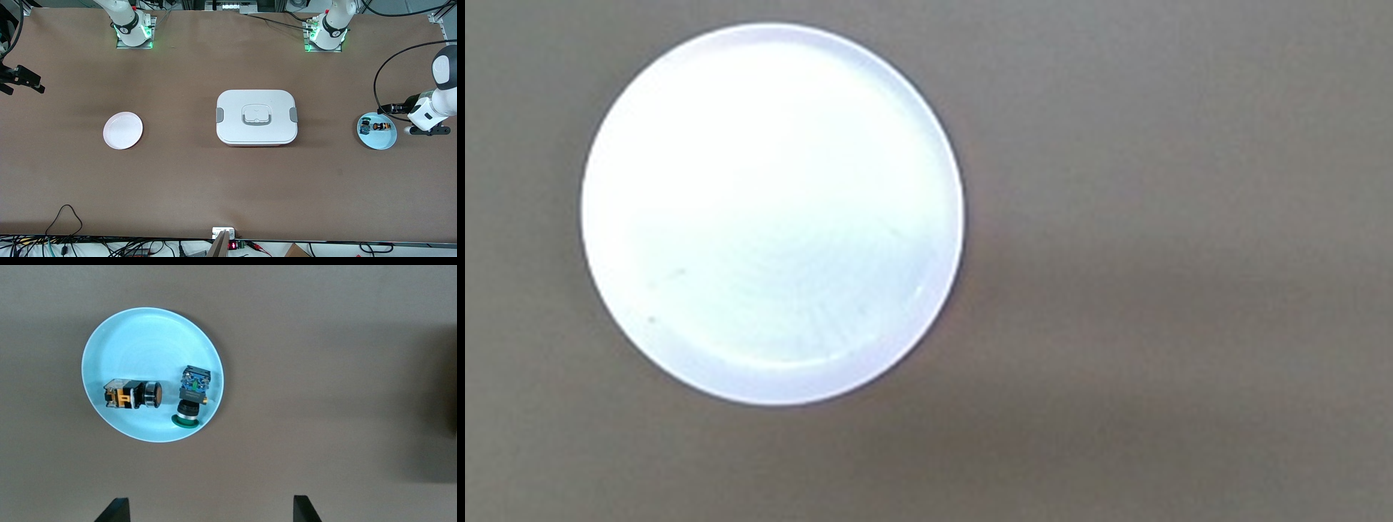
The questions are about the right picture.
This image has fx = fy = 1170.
Could you tell me the width of the pale pink plate located at (773,212)?

roughly 18.7 cm

Could you estimate how far the pale pink plate located at (773,212) is from the camera?

roughly 57.0 cm

